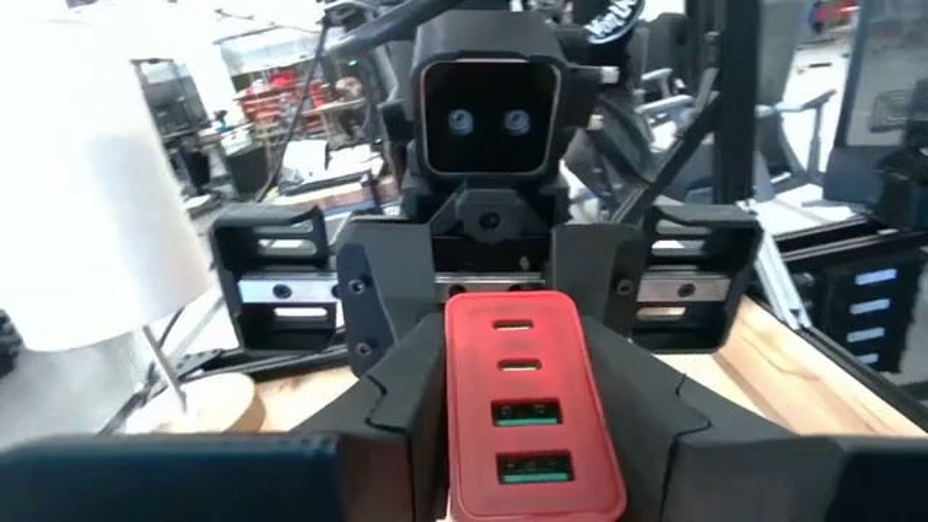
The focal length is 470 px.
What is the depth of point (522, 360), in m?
0.09
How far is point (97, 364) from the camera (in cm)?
268.8
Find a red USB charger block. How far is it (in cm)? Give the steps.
Pixel: (529, 444)
Edges: (449, 410), (600, 405)
Size in pixels = √((600 − 449)² + (410 − 405)²) = 151 px
True size ≈ 2.7 cm
Depth = focal length × true size ÷ size in pixels = 470 × 2.7 ÷ 151 = 8.4 cm
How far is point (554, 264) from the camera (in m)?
0.14
